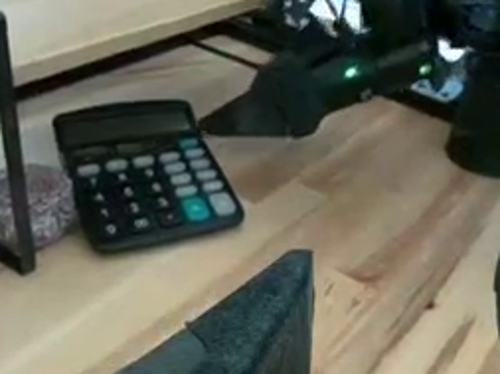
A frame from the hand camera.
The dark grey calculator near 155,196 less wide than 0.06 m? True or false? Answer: false
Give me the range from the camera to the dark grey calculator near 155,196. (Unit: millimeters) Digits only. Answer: 498
